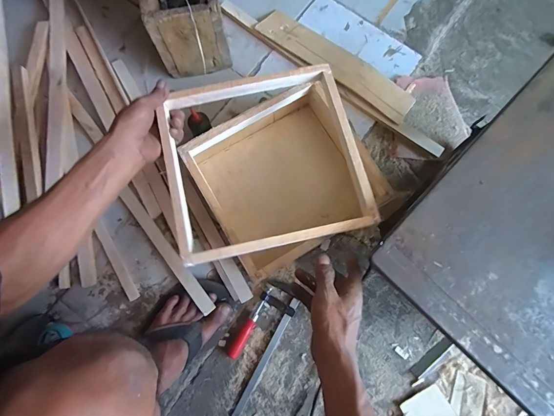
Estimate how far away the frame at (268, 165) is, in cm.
46.3
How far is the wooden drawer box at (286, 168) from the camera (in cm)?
59.9
